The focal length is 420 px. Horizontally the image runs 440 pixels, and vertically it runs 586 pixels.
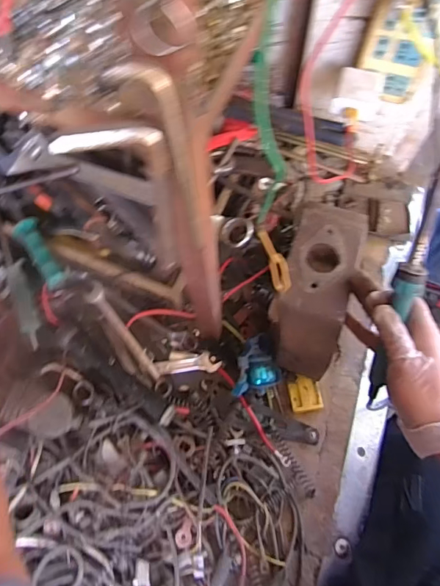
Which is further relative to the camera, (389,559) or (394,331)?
(389,559)

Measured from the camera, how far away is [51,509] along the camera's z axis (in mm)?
524

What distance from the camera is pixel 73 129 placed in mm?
229

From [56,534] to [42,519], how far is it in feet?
0.07

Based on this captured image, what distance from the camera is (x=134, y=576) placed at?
0.53 meters

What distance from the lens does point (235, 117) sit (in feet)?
1.82

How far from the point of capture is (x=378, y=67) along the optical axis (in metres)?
0.50

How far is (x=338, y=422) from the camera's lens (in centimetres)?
59.3

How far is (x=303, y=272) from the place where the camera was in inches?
19.59

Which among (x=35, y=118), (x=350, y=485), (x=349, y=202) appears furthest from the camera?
(x=349, y=202)

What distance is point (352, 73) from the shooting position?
497mm

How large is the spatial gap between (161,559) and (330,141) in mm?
541

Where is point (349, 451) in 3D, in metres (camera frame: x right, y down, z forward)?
(0.156, 0.180, 0.585)

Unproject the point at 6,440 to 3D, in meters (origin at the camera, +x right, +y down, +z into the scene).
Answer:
(-0.243, 0.154, 0.514)

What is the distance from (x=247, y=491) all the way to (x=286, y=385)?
0.13 m

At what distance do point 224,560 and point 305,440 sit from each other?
0.15m

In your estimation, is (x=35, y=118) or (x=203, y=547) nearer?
(x=35, y=118)

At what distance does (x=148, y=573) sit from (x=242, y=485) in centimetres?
13.2

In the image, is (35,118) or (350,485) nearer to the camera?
(35,118)

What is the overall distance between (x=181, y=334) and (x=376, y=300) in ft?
0.85

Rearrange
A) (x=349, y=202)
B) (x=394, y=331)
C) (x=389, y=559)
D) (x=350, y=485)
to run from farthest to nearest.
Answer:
(x=349, y=202), (x=350, y=485), (x=389, y=559), (x=394, y=331)

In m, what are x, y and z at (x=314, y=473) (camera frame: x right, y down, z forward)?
(0.110, 0.201, 0.576)

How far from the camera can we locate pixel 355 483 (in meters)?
0.58
